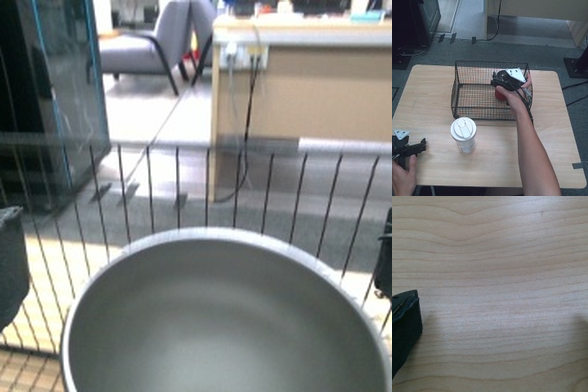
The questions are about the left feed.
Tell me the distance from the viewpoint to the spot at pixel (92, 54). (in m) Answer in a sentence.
The image puts the spot at pixel (92, 54) at a depth of 1.7 m.
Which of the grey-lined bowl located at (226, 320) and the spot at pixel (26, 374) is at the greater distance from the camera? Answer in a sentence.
Of the grey-lined bowl located at (226, 320) and the spot at pixel (26, 374), the one farther from the camera is the spot at pixel (26, 374).
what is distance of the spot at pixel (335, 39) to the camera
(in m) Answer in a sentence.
From where the picture was taken, the spot at pixel (335, 39) is about 1.2 m away.
